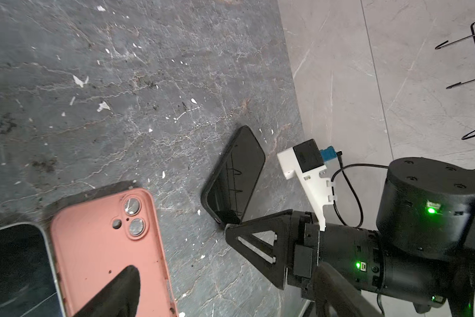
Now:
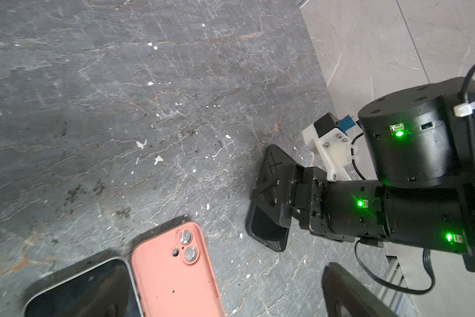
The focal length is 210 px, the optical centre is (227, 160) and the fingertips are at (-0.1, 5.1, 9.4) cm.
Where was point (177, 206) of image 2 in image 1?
[125, 168]
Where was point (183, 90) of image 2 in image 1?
[144, 31]
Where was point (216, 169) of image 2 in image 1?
[177, 134]
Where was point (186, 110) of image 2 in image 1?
[146, 56]
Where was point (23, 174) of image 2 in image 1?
out of view
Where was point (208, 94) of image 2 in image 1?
[175, 47]
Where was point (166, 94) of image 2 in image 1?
[121, 28]
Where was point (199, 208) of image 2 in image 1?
[152, 175]
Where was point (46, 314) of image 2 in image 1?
out of view
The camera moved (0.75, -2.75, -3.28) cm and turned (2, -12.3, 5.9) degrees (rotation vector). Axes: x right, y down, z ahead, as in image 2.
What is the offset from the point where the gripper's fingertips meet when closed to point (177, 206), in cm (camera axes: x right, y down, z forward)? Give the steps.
In image 1: (125, 168)
Lens distortion: small, but non-square pixels can throw off triangulation
Depth: about 23.9 cm
Right of the camera: about -5.7 cm
Down from the camera: about 4.9 cm
From the fingertips = (right, down, depth) - fingertips = (-5.7, 4.9, 23.9) - (-0.1, 5.1, 9.4) = (-5.6, -0.2, 14.5) cm
Between the fingers? no
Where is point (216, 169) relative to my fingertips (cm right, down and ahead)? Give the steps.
In image 1: (177, 134)
Lens distortion: small, but non-square pixels can throw off triangulation
Depth: about 28.4 cm
Right of the camera = (x - centre x) * depth / focal length = (216 - 227) * 28.4 / 210 = -1.5 cm
Down from the camera = (y - centre y) * depth / focal length = (169 - 160) * 28.4 / 210 = 1.2 cm
From the fingertips = (right, down, depth) - fingertips = (-1.5, 1.2, 28.4) - (-0.1, 5.1, 9.4) = (-1.4, -3.9, 19.0) cm
Between the fingers? no
